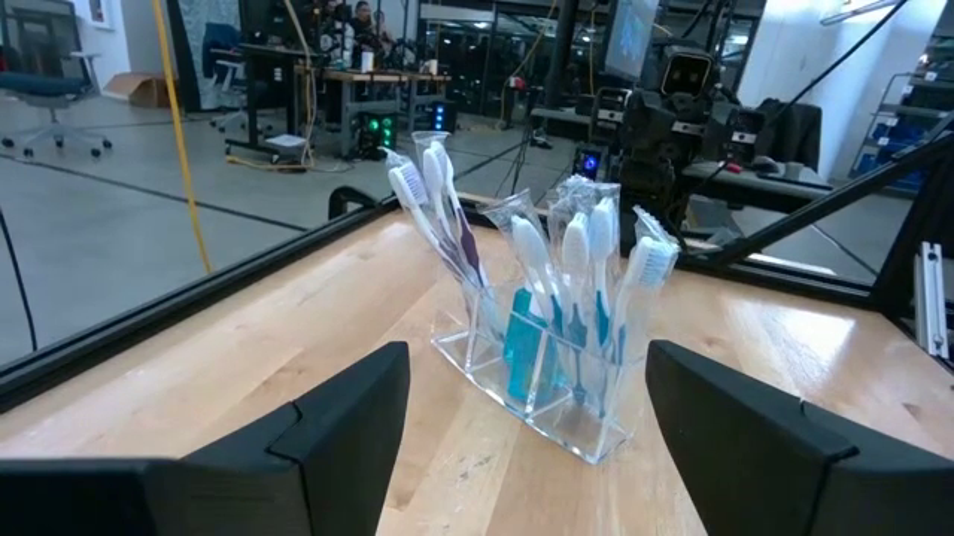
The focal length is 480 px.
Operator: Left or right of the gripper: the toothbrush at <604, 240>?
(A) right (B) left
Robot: A
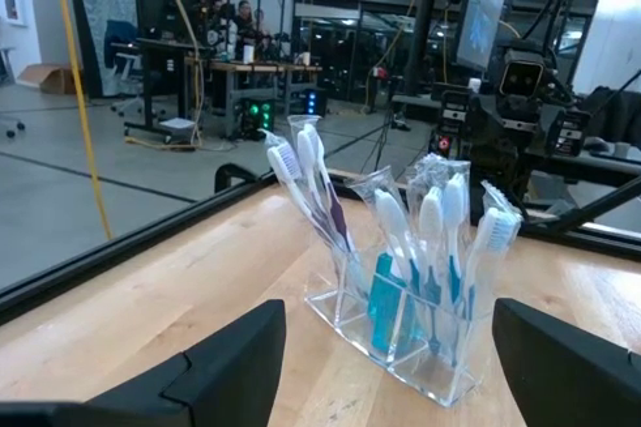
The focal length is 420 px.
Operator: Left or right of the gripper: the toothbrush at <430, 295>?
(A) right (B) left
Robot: A
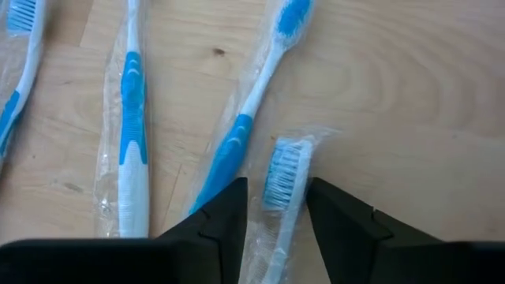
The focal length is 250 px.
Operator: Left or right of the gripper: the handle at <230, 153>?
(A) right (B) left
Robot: B
